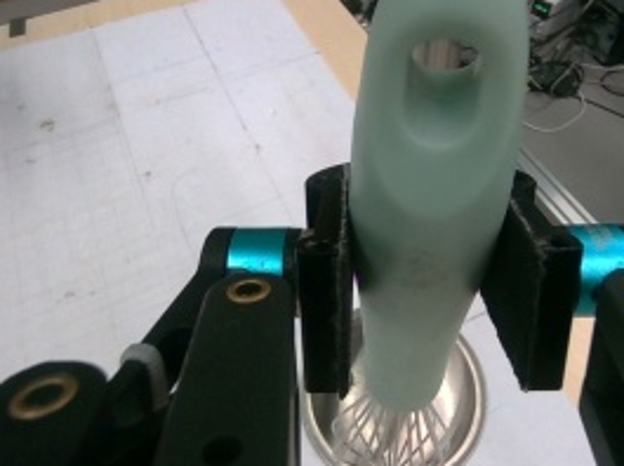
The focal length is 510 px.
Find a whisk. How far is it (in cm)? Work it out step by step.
Location: (436, 114)
Opposite edges: (348, 179), (507, 196)
Size in pixels = √((507 − 348)² + (196 − 179)²) = 160 px
Actual size ≈ 2.5 cm
Depth = focal length × actual size / size in pixels = 510 × 2.5 / 160 = 8.0 cm
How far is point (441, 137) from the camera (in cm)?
7.4
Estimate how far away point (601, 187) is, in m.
1.37
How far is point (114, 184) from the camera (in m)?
0.54
